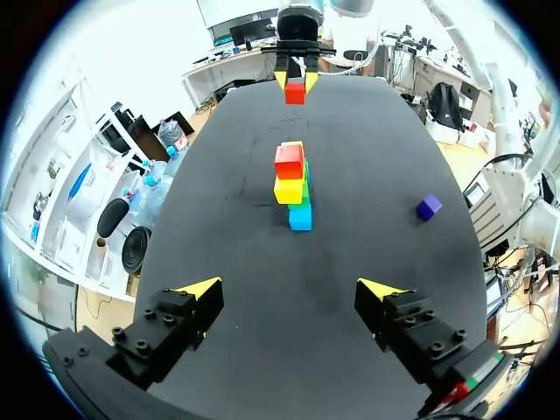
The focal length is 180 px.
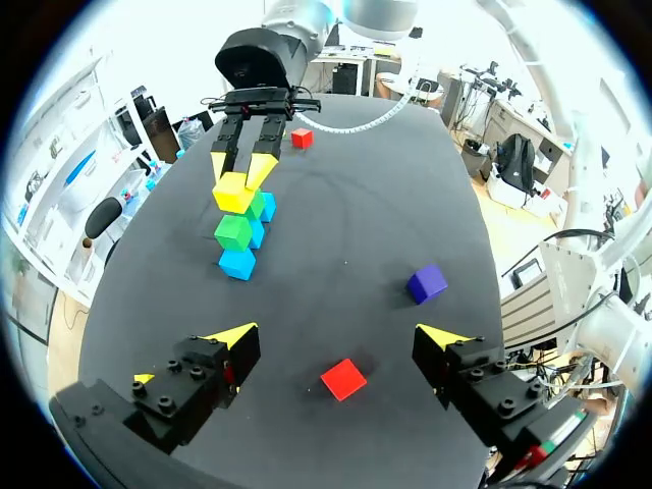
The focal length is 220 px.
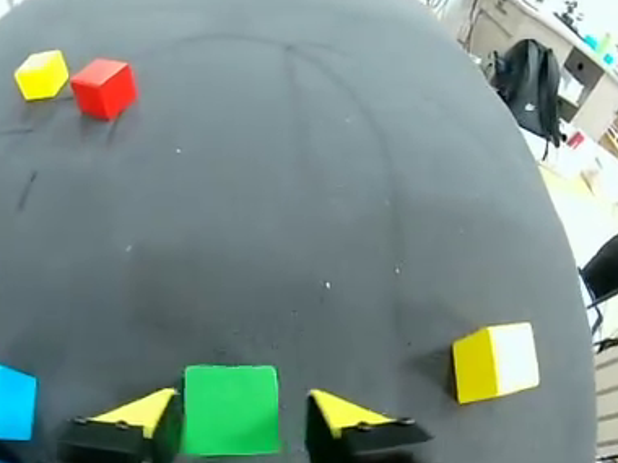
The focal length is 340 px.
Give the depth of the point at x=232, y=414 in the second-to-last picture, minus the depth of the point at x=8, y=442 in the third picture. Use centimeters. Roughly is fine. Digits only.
7

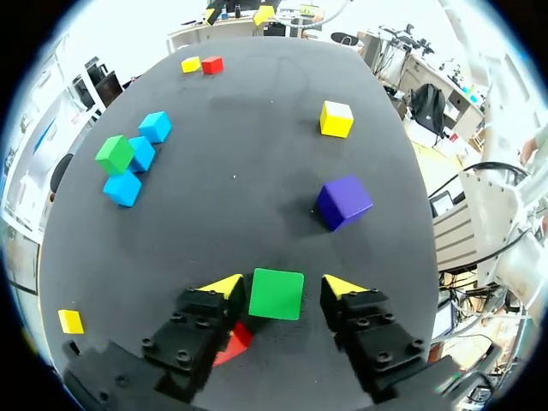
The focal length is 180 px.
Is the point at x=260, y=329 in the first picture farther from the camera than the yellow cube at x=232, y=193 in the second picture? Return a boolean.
True

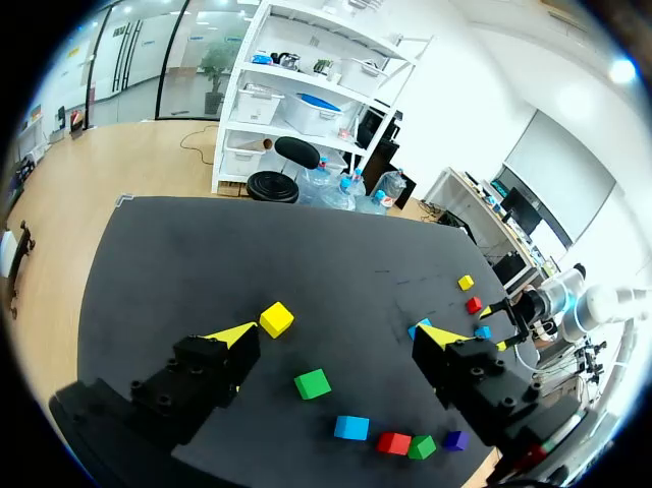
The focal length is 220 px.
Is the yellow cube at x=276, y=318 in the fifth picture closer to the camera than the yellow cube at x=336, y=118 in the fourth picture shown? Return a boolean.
False

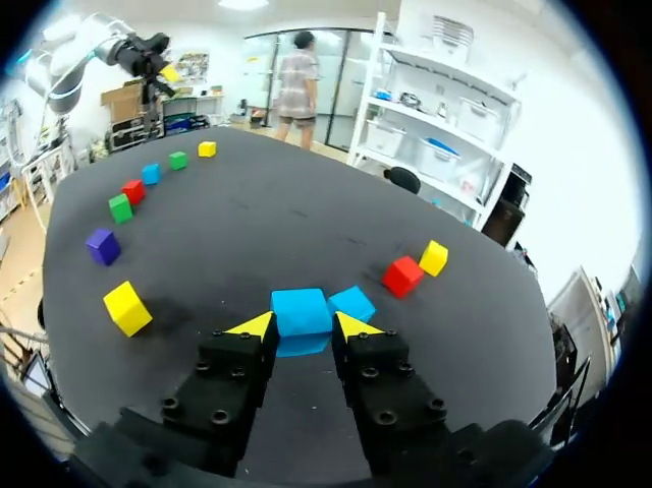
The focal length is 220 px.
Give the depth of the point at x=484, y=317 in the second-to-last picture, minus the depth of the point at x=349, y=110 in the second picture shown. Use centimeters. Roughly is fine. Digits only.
-8

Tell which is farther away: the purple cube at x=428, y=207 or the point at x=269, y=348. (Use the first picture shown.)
purple cube at x=428, y=207

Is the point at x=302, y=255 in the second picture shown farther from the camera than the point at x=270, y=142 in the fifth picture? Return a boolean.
False

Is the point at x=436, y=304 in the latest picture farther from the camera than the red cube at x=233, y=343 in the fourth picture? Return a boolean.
True

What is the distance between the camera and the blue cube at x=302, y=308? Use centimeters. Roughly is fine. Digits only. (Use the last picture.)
11

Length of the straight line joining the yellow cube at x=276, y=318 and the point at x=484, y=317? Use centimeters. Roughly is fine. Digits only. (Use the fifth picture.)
50

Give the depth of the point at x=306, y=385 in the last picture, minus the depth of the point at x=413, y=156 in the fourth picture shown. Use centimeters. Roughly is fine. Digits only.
-6

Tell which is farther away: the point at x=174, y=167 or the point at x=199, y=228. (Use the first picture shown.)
point at x=174, y=167

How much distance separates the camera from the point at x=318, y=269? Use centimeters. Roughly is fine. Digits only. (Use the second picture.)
25

